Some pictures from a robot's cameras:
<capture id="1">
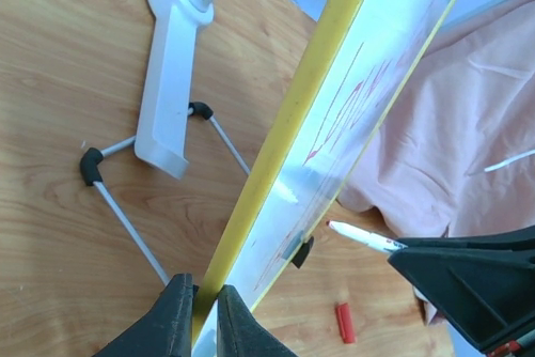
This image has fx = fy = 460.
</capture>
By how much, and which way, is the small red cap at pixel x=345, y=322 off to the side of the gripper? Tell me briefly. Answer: Looks like 14.3 centimetres right.
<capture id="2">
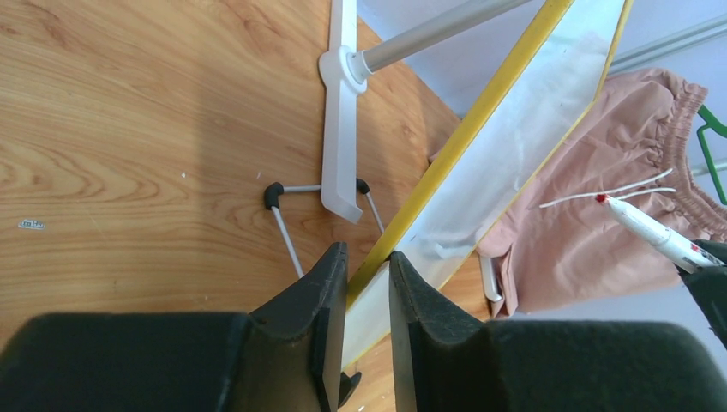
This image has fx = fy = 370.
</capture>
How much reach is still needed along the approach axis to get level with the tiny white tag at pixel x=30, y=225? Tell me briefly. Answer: Still 1.4 centimetres.
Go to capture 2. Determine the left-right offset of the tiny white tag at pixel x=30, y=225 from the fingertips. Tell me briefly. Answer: Approximately 14.9 centimetres left.
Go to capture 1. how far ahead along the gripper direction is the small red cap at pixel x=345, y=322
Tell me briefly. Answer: 16.1 centimetres from the fingertips.
